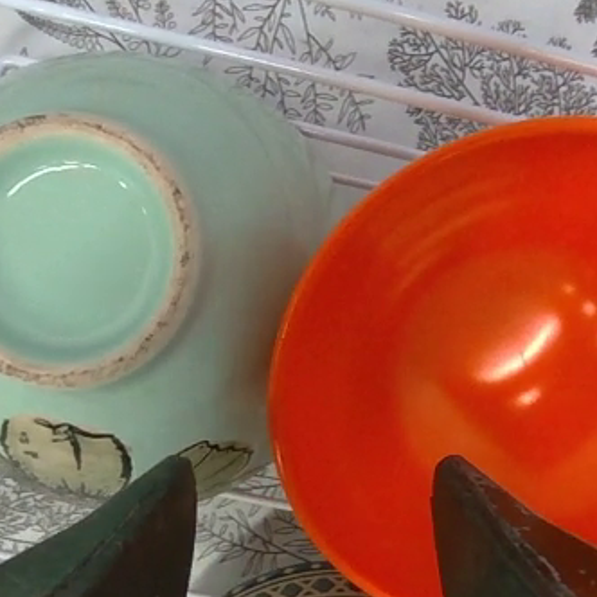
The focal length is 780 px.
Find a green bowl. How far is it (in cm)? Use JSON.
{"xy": [110, 214], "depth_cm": 14.8}
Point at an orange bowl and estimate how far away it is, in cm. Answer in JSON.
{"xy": [554, 317], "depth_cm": 16.5}
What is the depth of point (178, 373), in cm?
15.6
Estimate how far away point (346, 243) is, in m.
0.141
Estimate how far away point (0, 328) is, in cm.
14.9
